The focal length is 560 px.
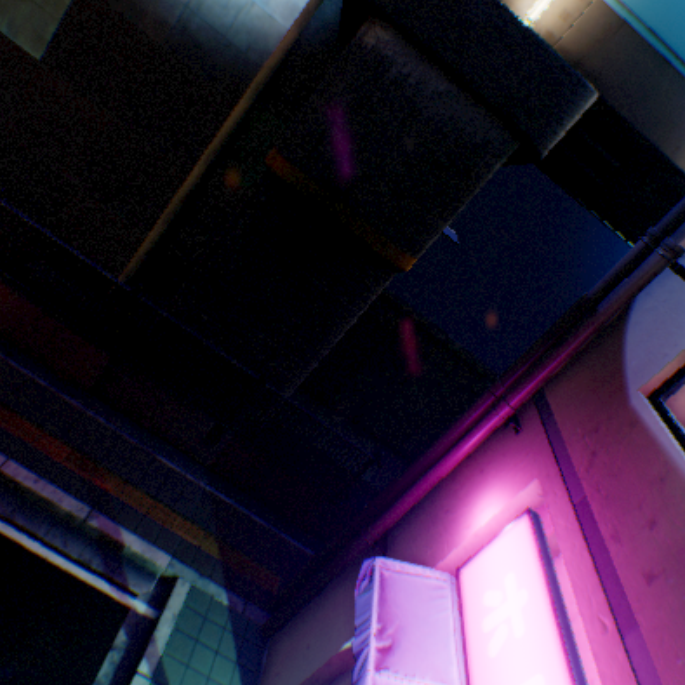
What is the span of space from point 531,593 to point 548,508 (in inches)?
29.6

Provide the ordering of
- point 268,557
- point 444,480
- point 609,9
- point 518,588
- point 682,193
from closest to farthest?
point 518,588
point 444,480
point 609,9
point 268,557
point 682,193

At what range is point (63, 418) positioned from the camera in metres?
9.64

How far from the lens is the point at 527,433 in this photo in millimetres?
6475

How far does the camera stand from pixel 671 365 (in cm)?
515

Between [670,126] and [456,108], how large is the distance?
3.96 meters

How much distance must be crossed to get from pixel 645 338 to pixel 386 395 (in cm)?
1993

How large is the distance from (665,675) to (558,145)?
36.9 ft

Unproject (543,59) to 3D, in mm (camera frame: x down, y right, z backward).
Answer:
(-4504, 3209, -8072)

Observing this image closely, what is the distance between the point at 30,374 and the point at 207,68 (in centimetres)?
1238

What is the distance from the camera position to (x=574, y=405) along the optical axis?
6011mm

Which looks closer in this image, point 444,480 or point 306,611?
point 444,480

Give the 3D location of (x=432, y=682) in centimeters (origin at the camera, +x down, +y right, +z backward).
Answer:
(305, 86, -561)

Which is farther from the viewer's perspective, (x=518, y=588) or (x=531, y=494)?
(x=531, y=494)

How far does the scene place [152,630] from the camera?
847 cm

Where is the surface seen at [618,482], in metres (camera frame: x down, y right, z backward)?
(1.18, 2.42, -4.93)

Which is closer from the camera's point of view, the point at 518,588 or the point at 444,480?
the point at 518,588

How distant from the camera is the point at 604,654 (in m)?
4.23

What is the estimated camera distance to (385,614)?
6228mm

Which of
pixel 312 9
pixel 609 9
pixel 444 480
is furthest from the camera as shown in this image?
pixel 312 9

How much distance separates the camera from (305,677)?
7.77 meters

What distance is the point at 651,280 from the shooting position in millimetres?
5664

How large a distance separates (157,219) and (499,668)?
737 inches
